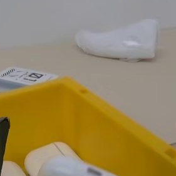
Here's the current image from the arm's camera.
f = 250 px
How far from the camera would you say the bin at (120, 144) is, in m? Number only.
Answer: 0.16
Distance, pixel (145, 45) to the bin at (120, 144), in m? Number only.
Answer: 0.35
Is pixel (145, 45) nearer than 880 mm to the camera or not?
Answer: Yep
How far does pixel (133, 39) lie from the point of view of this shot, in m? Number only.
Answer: 0.49
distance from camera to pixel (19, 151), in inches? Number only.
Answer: 8
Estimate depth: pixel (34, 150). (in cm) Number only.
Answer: 20
